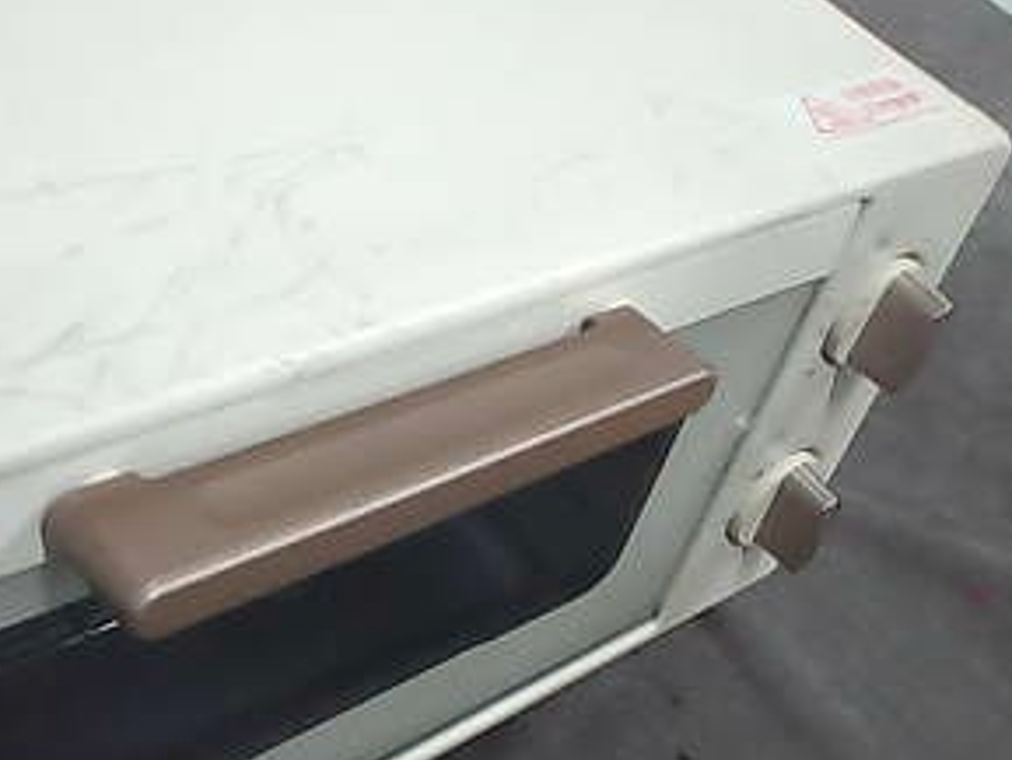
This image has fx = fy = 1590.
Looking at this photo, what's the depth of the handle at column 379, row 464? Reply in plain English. Along the camera's viewing axis, the handle at column 379, row 464 is 27.7 cm out.
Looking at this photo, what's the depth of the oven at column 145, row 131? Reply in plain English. Along the camera's viewing axis, the oven at column 145, row 131 is 30.7 cm out.
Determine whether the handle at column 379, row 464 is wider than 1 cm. yes
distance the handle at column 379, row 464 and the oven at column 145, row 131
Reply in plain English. The actual distance between the handle at column 379, row 464 and the oven at column 145, row 131 is close to 8.6 cm.
